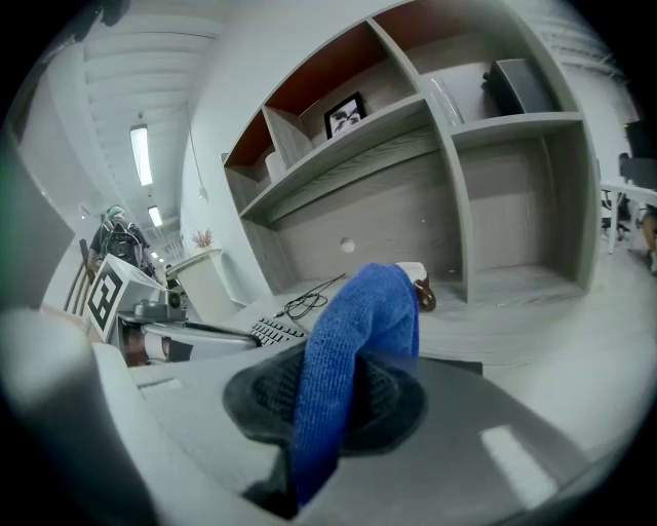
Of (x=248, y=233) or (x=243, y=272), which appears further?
(x=243, y=272)

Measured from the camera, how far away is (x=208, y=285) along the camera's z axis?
1011 millimetres

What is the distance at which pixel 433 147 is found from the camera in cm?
23.9

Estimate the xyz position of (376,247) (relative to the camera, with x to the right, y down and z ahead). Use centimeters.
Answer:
(13.2, -4.4, 42.8)

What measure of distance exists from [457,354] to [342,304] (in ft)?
0.635

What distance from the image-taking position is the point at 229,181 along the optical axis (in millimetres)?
490

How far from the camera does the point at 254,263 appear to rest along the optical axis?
1.024m

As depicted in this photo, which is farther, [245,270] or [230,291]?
[230,291]

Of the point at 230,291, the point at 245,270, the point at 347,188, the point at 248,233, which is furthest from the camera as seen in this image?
the point at 230,291

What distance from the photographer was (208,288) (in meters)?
1.012

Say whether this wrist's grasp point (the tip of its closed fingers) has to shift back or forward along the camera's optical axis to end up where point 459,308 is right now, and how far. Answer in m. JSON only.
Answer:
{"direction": "forward", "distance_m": 0.110}

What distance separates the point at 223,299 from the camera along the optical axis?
110.0cm

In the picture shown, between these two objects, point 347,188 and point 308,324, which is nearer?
point 308,324

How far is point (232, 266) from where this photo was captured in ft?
4.370

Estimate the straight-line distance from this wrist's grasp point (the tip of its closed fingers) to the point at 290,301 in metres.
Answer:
0.409

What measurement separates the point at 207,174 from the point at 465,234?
1.650 metres

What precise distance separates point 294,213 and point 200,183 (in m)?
1.443

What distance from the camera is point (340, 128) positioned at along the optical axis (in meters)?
0.309

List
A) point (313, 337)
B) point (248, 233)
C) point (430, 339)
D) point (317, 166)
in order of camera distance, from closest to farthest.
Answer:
point (313, 337), point (430, 339), point (317, 166), point (248, 233)

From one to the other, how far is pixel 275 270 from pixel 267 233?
6.19 inches

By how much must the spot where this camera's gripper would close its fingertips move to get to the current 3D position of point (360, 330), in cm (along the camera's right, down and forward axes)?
(2.4, -1.7, -2.8)

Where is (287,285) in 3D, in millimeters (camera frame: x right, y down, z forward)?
(-182, 98, 659)

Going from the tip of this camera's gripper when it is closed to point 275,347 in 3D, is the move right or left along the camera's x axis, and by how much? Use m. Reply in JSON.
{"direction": "left", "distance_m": 0.026}

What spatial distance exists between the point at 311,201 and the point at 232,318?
50.8 centimetres

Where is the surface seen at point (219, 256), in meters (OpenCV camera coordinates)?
(-1.225, -0.070, 1.504)

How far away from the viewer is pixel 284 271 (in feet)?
2.156

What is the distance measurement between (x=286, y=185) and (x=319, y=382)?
439mm
